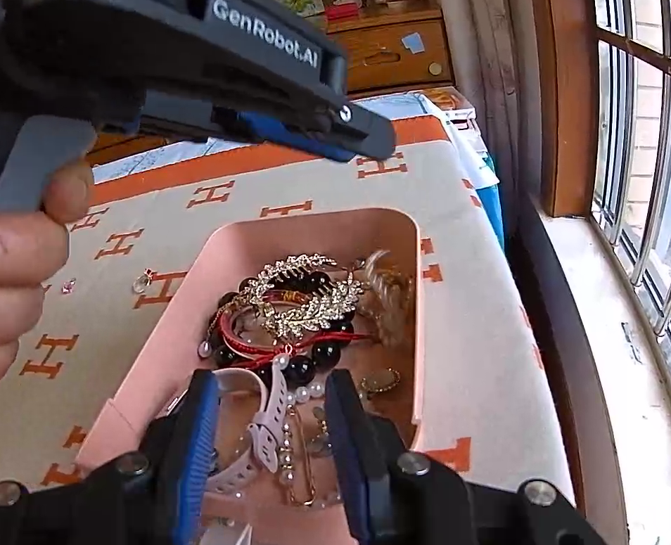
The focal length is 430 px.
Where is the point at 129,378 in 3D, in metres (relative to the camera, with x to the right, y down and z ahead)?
(-0.092, 0.049, 0.174)

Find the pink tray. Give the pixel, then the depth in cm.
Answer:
(417, 320), 17.0 cm

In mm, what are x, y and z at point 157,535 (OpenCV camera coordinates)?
(-29, 47, 60)

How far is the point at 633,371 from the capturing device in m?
0.53

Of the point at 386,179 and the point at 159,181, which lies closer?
the point at 386,179

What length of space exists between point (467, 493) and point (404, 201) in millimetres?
282

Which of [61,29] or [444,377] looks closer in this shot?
[61,29]

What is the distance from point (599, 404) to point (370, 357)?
52.8 cm

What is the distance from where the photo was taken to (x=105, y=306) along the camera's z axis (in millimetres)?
305

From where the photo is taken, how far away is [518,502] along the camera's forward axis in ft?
0.23

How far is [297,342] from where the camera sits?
8.42 inches

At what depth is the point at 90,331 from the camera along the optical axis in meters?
0.28

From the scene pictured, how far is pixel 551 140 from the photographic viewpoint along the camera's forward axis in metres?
0.77

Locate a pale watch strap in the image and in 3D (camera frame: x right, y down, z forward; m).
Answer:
(262, 429), at (-0.028, 0.064, 0.166)

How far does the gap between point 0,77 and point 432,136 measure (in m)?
0.41

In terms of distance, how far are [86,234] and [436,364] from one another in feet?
1.33

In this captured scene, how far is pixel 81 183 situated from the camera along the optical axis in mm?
94

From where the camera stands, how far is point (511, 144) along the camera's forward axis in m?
1.01

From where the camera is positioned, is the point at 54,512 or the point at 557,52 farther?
the point at 557,52

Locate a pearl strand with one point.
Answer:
[290,404]

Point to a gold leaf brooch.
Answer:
(304, 295)
